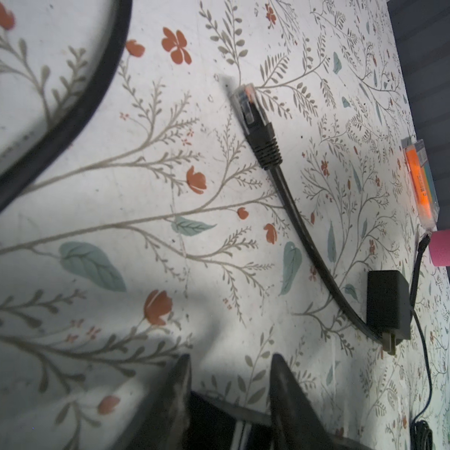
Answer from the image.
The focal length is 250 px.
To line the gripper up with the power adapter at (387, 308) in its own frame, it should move 5.4 in to the right and 2.7 in down.
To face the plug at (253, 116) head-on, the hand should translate 0.6 in to the right and 3.0 in up.
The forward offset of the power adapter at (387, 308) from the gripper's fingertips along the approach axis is 4.0 in.
